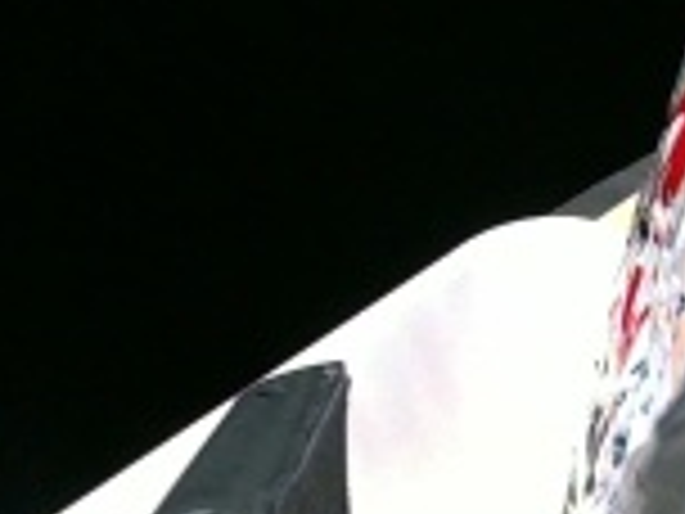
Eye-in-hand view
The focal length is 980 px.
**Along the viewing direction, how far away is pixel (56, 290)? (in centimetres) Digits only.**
95.9

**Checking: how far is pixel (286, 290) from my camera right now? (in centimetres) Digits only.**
111.1

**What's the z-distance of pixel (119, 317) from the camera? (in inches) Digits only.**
39.5

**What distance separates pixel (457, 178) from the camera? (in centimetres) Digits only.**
120.4

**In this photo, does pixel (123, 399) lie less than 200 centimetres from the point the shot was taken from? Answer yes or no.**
yes

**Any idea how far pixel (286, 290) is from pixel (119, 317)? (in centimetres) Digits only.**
19.1

